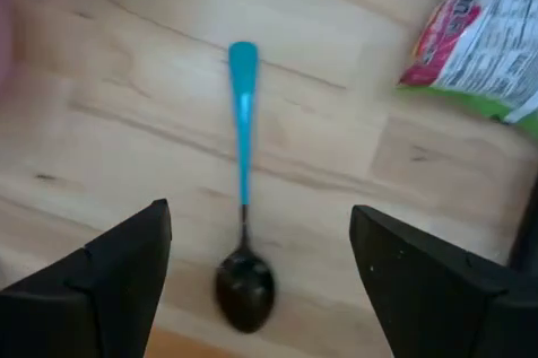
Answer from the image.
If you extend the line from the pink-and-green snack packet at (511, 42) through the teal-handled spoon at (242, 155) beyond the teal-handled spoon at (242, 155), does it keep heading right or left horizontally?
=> Left.
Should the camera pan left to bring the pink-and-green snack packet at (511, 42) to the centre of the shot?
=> No.
